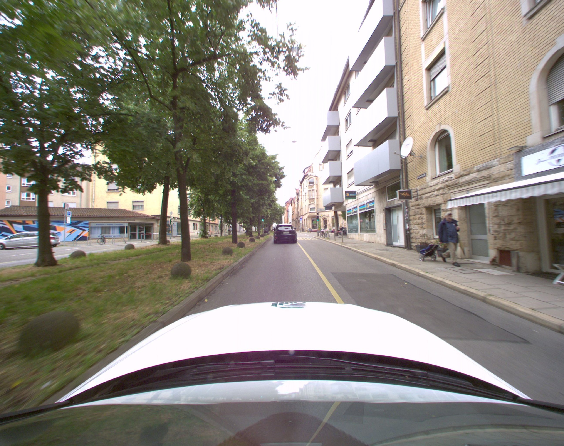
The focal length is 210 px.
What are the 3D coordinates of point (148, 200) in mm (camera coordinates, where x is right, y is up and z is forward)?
(-20368, 3108, 31376)

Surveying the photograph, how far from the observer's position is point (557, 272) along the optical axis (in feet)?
17.8

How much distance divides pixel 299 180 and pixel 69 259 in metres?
62.9

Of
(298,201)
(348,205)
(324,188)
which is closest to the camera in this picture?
(348,205)

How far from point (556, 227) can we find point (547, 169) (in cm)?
156

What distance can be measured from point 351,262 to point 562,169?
19.4 feet

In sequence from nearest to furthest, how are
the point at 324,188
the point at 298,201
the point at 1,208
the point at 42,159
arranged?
1. the point at 42,159
2. the point at 1,208
3. the point at 324,188
4. the point at 298,201

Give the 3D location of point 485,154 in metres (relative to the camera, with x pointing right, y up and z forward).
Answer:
(6.47, 2.15, 6.83)

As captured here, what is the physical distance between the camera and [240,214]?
17.3 meters

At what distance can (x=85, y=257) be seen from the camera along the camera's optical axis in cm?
938

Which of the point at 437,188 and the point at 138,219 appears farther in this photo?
the point at 138,219

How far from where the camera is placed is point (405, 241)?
11.5 m

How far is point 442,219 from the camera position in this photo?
288 inches

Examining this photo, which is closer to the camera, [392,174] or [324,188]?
[392,174]

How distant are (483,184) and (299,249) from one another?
28.9 ft

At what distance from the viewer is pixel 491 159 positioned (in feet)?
21.8

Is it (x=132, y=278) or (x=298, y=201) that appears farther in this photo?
(x=298, y=201)

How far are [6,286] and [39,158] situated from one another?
164 inches

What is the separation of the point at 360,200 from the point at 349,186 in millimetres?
3272

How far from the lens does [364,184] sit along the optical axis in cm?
1504

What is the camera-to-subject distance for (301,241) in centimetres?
1965

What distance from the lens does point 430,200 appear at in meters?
9.43

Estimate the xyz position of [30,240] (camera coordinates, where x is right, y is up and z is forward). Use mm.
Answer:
(-23727, -1710, 19615)
